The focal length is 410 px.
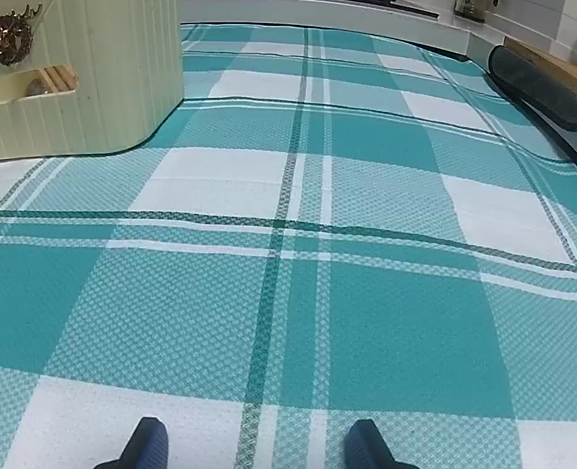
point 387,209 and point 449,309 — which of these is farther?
point 387,209

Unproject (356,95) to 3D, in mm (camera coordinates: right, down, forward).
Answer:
(64, -130, 356)

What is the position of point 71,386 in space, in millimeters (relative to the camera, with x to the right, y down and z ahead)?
(-76, 50, 118)

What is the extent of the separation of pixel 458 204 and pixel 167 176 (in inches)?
6.70

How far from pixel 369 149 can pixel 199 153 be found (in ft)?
0.365

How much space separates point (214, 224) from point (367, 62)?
37.4 cm

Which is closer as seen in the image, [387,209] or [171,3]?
[387,209]

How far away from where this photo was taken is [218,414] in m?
0.117

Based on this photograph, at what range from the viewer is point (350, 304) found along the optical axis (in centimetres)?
15.8

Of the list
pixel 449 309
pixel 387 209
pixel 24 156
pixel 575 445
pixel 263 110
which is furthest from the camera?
pixel 263 110

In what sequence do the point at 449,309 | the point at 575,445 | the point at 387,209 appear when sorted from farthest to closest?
the point at 387,209 > the point at 449,309 > the point at 575,445

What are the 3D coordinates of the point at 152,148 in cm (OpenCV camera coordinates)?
(-8.8, -6.0, 25.5)

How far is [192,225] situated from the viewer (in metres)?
0.190

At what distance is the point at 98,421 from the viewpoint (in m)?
0.110

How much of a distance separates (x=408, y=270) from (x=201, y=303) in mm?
92

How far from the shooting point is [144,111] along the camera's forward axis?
25.0 cm

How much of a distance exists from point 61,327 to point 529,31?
0.998 metres

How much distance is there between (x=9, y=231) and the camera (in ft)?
0.600

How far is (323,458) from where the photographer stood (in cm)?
10.8

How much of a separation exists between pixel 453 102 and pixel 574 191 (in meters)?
0.157

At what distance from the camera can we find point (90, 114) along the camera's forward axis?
22.8 cm

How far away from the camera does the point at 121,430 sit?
108mm
